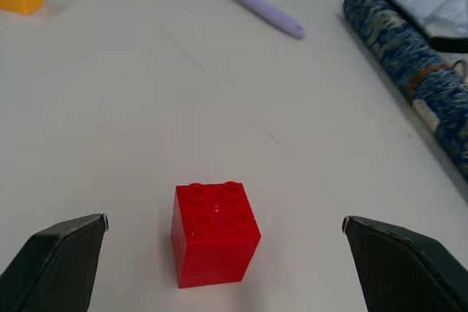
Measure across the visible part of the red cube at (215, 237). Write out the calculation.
True size ≈ 4.8 cm
Edges: (209, 184), (221, 283)
Size in pixels = sqrt((221 - 209)^2 + (283 - 184)^2) = 100 px
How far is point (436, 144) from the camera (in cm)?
29.2
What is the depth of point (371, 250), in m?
0.085
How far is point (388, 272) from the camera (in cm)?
7.7
